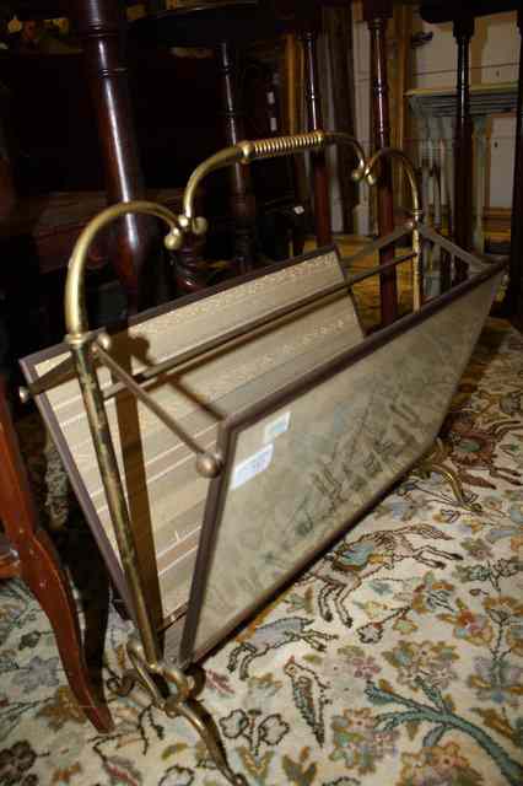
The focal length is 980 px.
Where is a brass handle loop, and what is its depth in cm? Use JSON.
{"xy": [247, 157], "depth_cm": 82.2}
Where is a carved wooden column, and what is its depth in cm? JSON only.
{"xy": [464, 144], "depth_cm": 174.0}
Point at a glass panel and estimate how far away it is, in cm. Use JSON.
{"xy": [324, 463], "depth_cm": 87.3}
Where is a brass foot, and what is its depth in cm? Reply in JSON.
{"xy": [176, 701], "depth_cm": 83.8}
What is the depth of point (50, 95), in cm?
167.8
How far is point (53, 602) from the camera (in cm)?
82.4
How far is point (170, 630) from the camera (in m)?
0.901
